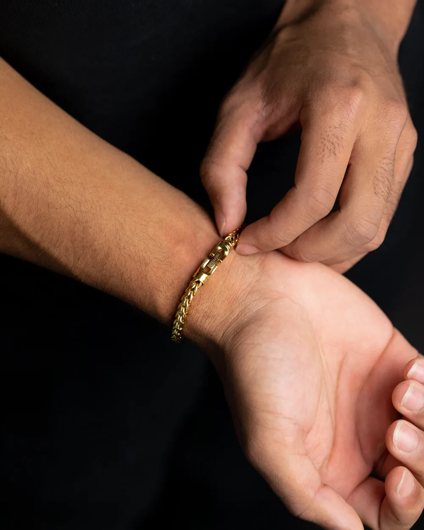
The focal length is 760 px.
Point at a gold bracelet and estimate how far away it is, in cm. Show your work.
Position in the image: (202, 280)
Edges: (171, 338), (240, 227)
Size in pixels = sqrt((240 - 171)^2 + (338 - 227)^2) = 131 px
Physical size: about 5.7 cm
Distance = focal length * physical size / size in pixels = 760 * 5.7 / 131 = 33.1 cm
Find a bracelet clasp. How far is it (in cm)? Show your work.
Position in the image: (212, 261)
Edges: (197, 279), (228, 242)
Size in pixels = sqrt((228 - 197)^2 + (279 - 242)^2) = 48 px
Physical size: about 2.1 cm
Distance = focal length * physical size / size in pixels = 760 * 2.1 / 48 = 33.2 cm
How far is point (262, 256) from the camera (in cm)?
34.9
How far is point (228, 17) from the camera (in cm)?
37.2
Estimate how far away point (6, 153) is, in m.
0.317
